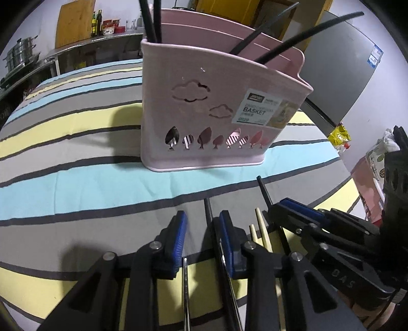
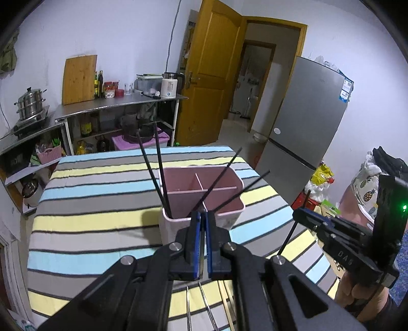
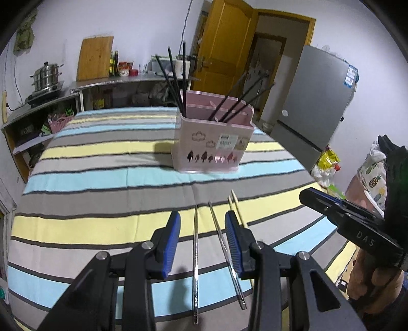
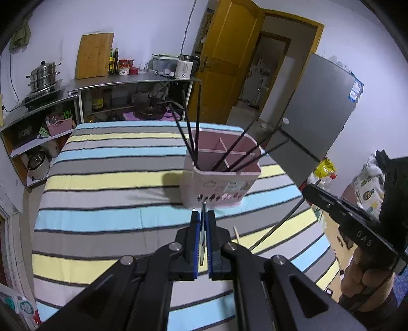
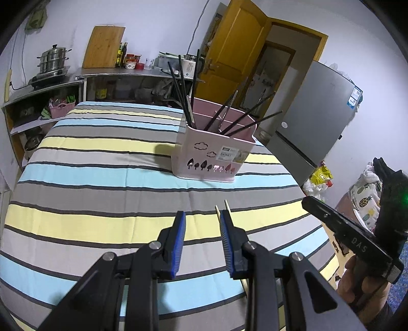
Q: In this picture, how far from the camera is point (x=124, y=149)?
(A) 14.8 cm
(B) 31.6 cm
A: B
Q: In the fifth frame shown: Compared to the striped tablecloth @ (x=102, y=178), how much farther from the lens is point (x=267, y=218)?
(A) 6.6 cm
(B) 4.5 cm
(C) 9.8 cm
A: A
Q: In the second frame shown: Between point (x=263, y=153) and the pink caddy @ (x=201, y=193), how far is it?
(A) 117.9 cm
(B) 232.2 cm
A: A
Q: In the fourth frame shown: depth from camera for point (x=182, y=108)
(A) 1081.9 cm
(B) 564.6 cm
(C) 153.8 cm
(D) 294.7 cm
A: C
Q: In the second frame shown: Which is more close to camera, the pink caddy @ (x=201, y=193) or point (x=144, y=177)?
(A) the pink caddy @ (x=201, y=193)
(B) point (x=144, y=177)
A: A
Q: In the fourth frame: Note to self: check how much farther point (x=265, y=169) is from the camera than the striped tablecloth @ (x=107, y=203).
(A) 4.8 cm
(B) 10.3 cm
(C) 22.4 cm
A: C
